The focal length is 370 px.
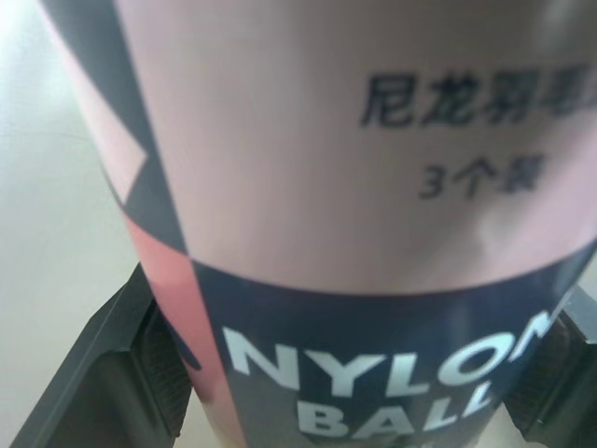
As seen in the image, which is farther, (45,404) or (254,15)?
(45,404)

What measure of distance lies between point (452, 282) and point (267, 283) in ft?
0.078

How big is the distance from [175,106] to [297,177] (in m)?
0.015

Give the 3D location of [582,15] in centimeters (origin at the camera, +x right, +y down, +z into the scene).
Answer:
(2.5, -1.8, 3.2)

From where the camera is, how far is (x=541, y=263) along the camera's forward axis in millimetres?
48

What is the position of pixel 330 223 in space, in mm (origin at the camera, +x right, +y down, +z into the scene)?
(3, 0, 41)

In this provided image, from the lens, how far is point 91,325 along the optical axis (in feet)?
0.198

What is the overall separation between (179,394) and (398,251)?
0.049 meters

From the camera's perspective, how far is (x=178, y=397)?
0.217ft

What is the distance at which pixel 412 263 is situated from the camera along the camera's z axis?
0.144 feet

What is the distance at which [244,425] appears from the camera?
6.2cm

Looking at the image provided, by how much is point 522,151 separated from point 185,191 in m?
0.038

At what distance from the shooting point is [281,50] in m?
0.033

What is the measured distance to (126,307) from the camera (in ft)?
0.202

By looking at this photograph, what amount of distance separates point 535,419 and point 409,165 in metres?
0.055

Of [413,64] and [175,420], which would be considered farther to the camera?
[175,420]

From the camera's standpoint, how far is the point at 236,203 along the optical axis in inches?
1.70

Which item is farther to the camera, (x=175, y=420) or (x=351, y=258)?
(x=175, y=420)

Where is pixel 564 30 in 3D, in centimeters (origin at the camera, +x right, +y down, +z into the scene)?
(2.4, -1.7, 3.2)

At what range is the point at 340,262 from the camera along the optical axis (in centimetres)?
4.4

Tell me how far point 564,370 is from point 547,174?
37mm
